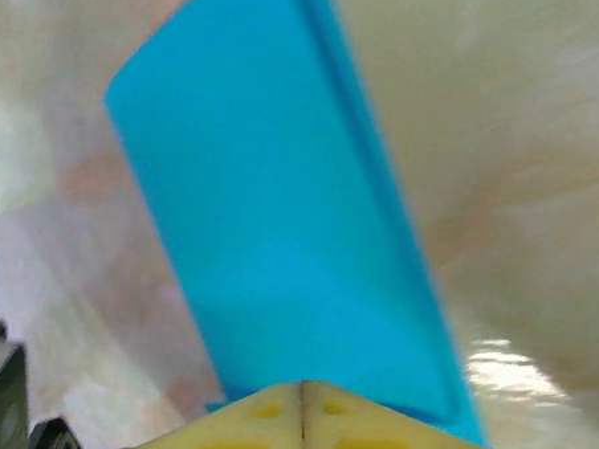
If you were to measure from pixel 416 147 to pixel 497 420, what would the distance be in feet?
0.180

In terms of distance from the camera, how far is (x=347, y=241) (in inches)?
4.51

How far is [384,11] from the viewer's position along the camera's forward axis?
89mm

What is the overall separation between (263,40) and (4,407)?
11.5 centimetres

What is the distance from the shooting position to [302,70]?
0.355 ft

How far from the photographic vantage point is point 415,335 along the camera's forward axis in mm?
109

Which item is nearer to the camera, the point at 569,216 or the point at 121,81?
the point at 569,216

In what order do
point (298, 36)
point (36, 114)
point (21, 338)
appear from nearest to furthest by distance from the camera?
1. point (298, 36)
2. point (36, 114)
3. point (21, 338)

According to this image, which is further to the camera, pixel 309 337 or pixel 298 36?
pixel 309 337

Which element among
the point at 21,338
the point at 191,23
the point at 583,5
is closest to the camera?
the point at 583,5

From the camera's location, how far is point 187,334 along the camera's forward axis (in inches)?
7.61

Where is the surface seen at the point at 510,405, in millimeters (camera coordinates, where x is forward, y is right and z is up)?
(97, 39, -34)

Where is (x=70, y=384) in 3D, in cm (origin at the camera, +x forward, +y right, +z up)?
(36.6, -16.2, -11.4)

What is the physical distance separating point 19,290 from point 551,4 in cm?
42.6

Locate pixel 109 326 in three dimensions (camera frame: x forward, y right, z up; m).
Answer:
(0.260, -0.096, -0.051)

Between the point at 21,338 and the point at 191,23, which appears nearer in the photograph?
the point at 191,23

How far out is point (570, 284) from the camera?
0.081 metres

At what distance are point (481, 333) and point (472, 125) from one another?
0.039 m

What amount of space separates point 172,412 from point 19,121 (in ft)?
0.555

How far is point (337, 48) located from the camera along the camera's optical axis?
3.92 inches

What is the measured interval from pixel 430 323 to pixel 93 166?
0.521ft

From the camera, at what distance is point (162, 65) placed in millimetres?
147

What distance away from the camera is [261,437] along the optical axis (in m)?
0.072
